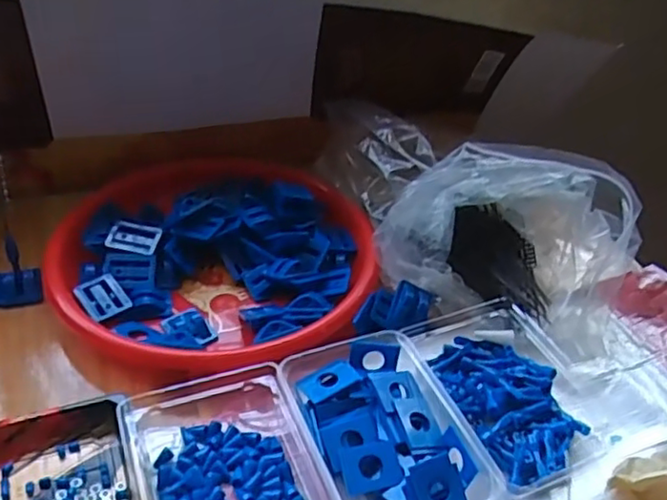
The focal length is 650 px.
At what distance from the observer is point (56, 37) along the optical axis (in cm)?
67.0

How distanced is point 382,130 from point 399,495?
1.185ft

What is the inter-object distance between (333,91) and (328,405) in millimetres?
416

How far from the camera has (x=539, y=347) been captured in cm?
55.6

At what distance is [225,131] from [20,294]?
1.016 ft

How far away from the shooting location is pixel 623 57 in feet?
4.54

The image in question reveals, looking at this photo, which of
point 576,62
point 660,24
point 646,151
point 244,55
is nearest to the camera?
point 244,55

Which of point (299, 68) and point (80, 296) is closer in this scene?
point (80, 296)

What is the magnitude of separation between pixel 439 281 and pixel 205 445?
10.08 inches

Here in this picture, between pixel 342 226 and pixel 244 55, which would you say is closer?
pixel 342 226

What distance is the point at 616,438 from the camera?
0.51 m

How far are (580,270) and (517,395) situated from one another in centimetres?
16.6

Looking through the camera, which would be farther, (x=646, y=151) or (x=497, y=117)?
(x=646, y=151)

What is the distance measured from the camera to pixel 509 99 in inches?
39.70

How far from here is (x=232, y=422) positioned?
513 mm

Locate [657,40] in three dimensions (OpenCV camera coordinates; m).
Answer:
(0.670, -0.433, 1.322)

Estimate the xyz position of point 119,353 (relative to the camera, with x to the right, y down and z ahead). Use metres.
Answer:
(-0.171, 0.083, 0.532)

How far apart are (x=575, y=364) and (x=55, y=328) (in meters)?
0.46

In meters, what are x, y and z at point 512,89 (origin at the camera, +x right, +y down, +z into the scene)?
(0.279, -0.250, 1.006)

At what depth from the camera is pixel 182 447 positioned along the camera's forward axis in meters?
0.49

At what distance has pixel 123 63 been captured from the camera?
2.368 ft

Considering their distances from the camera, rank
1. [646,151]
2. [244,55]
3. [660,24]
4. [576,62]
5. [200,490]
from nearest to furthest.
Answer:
1. [200,490]
2. [244,55]
3. [576,62]
4. [660,24]
5. [646,151]

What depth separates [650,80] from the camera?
137.5 centimetres
